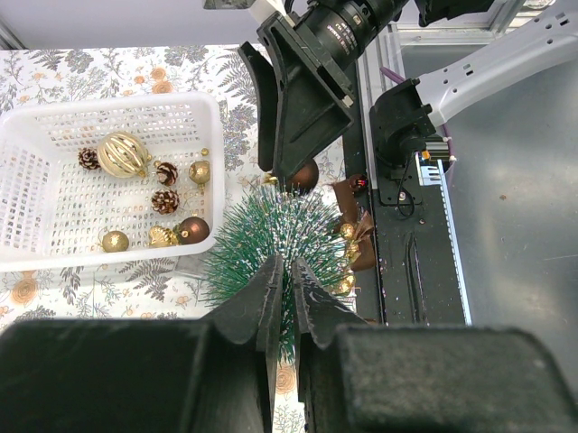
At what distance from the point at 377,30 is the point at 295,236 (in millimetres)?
222

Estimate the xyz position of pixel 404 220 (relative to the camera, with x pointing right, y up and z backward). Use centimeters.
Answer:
(18.8, -0.1, -58.1)

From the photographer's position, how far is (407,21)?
72.9 centimetres

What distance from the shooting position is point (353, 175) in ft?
2.01

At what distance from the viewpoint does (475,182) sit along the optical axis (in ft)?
2.00

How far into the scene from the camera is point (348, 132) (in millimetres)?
653

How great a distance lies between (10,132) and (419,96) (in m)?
0.62

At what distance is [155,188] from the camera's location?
61.1 cm

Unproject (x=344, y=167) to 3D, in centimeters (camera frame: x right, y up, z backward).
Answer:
(9.6, 9.3, -62.5)

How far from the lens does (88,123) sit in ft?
1.88

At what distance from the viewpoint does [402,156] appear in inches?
22.47

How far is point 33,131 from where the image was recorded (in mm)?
568

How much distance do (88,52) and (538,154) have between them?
0.90 metres

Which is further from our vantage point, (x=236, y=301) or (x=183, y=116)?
(x=183, y=116)

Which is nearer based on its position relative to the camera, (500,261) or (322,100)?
(322,100)

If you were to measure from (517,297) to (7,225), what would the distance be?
80.3 cm

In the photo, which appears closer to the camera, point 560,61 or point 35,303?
point 560,61
